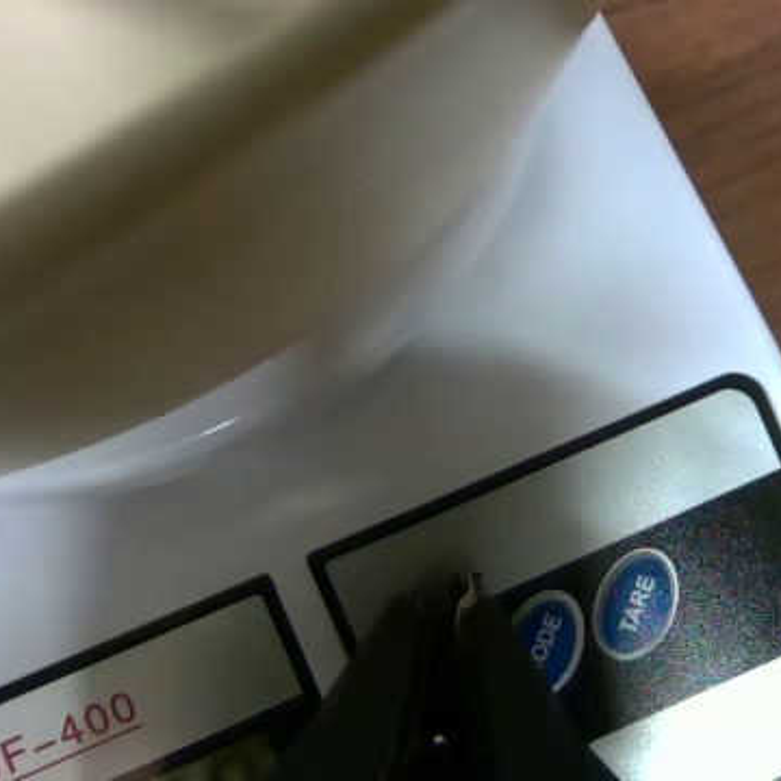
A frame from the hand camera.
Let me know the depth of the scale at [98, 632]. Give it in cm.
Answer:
Roughly 9.5 cm
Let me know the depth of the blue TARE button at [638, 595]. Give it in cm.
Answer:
Roughly 9.8 cm
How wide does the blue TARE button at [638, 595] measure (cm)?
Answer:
Roughly 1.1 cm
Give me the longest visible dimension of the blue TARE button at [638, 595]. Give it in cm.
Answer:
Roughly 1.6 cm
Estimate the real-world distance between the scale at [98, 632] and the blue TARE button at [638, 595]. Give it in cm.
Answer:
Roughly 7.4 cm
